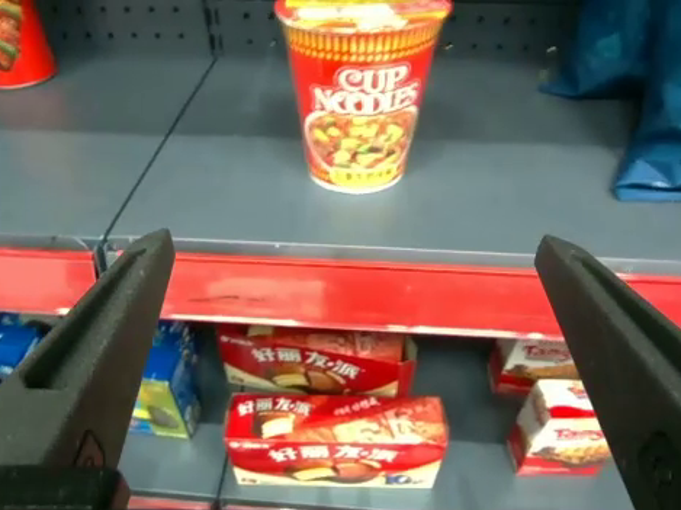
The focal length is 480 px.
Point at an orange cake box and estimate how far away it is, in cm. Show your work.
Location: (302, 440)
Opposite edges: (225, 439), (446, 442)
Apparent size = √((446 − 225)² + (442 − 439)²) = 221 px
Real size ≈ 23.4 cm
Distance from the camera = focal length × real size / apparent size = 480 × 23.4 / 221 = 50.8 cm
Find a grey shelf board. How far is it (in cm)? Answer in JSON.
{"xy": [516, 151], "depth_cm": 34.9}
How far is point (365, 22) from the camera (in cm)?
23.8
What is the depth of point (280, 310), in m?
0.280
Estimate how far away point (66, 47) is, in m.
0.497
